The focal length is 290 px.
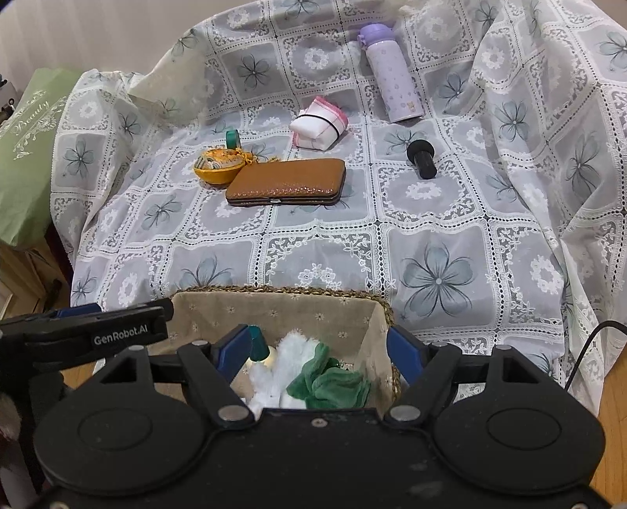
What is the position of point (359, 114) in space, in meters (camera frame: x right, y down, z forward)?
(0.072, -0.272, 0.500)

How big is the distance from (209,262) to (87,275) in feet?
0.79

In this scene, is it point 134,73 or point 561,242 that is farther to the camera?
point 134,73

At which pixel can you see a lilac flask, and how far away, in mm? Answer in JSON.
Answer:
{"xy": [391, 73], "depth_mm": 405}

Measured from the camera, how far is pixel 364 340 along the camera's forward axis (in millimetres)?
281

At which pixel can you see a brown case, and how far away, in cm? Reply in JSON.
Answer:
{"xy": [289, 183], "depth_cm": 35.4}

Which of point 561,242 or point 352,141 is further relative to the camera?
point 352,141

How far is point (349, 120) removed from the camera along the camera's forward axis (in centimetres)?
49.6

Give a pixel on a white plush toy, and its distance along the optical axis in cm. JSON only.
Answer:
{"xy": [292, 354], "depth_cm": 27.7}

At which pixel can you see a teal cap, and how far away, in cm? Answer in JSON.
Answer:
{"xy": [260, 352], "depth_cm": 28.0}

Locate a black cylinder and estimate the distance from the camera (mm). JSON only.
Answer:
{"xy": [421, 158], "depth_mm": 346}

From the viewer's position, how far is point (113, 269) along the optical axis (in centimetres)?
34.1

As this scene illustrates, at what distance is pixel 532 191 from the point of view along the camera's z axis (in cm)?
28.8

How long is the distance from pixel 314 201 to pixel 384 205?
0.265 feet

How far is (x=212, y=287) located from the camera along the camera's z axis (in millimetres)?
289

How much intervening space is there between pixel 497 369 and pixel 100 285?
445mm

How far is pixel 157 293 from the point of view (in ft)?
1.00

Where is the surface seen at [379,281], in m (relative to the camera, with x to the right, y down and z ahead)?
(0.054, 0.020, 0.272)

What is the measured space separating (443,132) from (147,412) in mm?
493

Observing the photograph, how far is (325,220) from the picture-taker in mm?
314

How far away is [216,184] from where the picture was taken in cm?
40.0

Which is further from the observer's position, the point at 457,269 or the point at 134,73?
the point at 134,73

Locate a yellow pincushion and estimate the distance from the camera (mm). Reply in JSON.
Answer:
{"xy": [217, 166], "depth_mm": 377}
